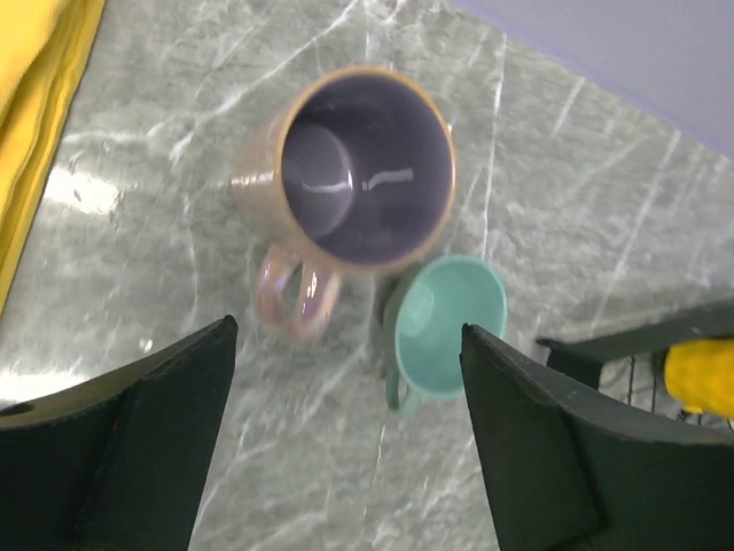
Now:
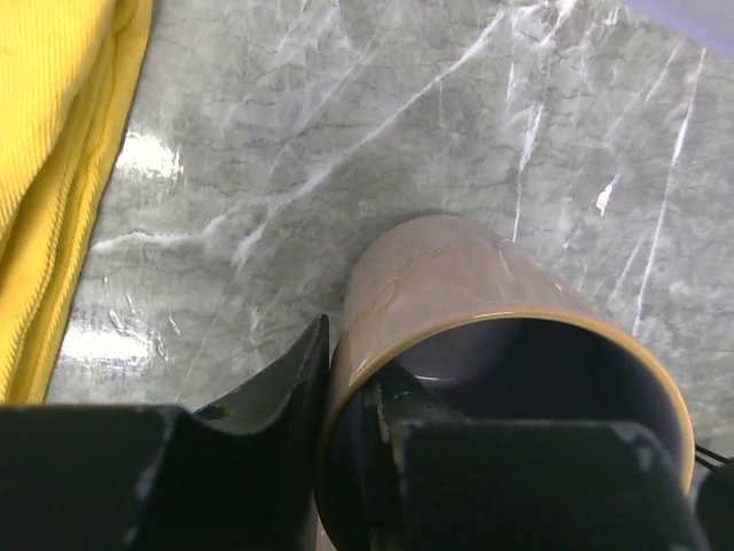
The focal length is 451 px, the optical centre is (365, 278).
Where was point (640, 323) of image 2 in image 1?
[488, 233]
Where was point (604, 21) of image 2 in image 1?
[431, 9]
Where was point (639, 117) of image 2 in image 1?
[465, 77]
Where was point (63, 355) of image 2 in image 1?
[38, 220]
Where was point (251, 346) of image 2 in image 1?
[184, 225]
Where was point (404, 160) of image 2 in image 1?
[294, 93]
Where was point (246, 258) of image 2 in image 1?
[179, 156]
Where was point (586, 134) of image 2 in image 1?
[427, 86]
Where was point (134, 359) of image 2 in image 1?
[93, 226]
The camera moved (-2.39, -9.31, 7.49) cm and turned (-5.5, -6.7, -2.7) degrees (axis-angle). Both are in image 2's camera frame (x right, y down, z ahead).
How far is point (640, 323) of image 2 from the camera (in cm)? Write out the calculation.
Same point in image 1: (488, 233)
Lens distortion: small
Corrected for the turn = (488, 233) rotated by (5.5, 6.7, 2.7) degrees = (552, 193)
Disparity in y = 193 - 323 = -130 px
Pixels from centre = 193 - 278 = -85 px
Depth = (focal length × move down - pixels from centre × move ahead) / disparity = (451 × (-9.31) - (-85) × 7.49) / (-130) = (-4198.81 - (-636.65)) / (-130) = -3562.16 / (-130) = 27.4 cm
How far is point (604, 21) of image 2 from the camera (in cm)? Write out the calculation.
Same point in image 1: (431, 9)
Lens distortion: small
Corrected for the turn = (431, 9) rotated by (5.5, 6.7, 2.7) degrees = (507, -57)
Disparity in x = 507 - 604 = -97 px
Pixels from centre = 507 - 365 = 142 px
Depth = (focal length × move right - pixels from centre × move ahead) / disparity = (451 × (-2.39) - 142 × 7.49) / (-97) = (-1077.89 - 1063.58) / (-97) = -2141.47 / (-97) = 22.1 cm
